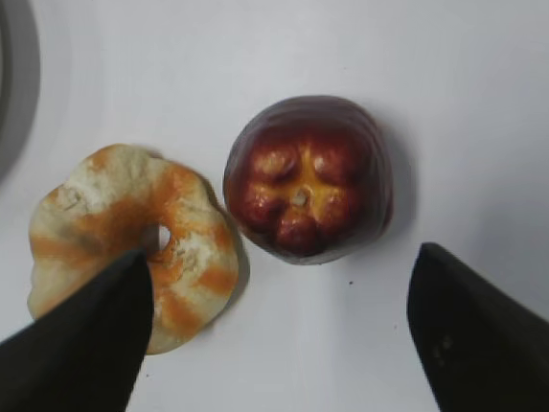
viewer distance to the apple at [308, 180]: 15.6 centimetres
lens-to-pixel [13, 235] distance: 27.8 centimetres
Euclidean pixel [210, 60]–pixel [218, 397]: 18.1 centimetres
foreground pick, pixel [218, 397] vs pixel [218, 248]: pixel [218, 248]
